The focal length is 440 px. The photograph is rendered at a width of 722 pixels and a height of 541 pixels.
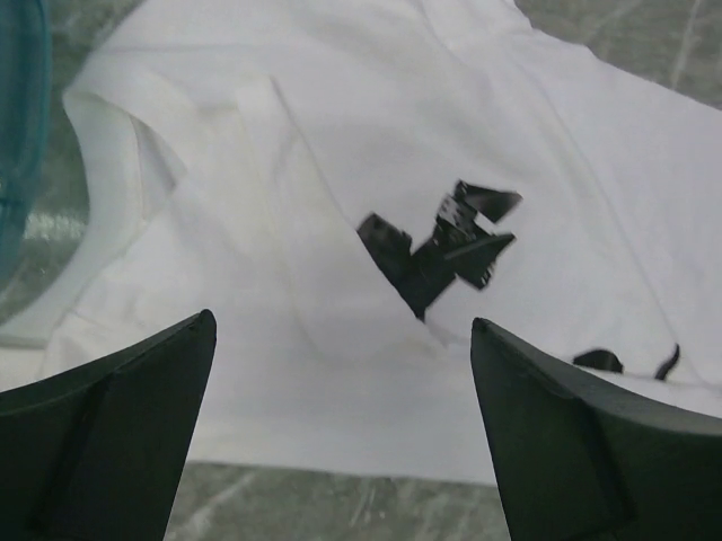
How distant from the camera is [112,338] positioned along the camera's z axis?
0.26m

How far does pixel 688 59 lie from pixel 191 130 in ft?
1.33

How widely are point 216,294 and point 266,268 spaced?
0.04m

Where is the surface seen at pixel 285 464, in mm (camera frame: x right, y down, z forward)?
(-48, 125, 287)

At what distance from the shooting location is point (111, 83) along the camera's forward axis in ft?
0.82

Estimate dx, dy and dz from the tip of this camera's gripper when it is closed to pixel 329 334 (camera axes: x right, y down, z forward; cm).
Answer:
(-1.3, 2.2, 14.3)

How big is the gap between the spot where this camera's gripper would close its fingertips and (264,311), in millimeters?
141

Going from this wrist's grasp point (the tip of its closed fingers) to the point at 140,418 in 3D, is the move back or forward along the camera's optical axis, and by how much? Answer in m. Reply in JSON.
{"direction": "back", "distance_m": 0.049}

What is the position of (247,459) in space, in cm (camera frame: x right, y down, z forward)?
(-7.1, 11.9, 28.0)

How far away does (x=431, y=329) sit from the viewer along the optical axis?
312mm

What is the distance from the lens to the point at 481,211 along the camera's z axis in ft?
1.03

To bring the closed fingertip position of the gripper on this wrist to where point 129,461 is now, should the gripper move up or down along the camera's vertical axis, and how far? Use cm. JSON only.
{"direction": "down", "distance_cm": 2.3}

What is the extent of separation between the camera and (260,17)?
0.891 feet

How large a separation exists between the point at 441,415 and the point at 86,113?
0.30 m

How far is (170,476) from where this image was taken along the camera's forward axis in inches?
4.57

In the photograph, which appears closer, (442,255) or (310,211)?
(310,211)

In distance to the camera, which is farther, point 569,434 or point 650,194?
point 650,194

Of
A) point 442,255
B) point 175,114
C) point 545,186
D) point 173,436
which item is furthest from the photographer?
point 545,186

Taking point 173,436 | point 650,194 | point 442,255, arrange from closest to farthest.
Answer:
1. point 173,436
2. point 442,255
3. point 650,194

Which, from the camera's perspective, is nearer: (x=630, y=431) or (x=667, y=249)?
(x=630, y=431)

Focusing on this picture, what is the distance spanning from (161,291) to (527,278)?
0.835 ft

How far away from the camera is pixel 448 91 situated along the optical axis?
12.15 inches

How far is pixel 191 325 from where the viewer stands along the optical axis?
5.21 inches

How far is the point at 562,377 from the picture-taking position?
0.09 meters

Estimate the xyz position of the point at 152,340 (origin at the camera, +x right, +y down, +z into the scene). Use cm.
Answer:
(-5.5, 1.8, 11.7)

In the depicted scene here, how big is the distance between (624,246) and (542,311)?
9.4cm

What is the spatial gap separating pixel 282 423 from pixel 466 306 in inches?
5.93
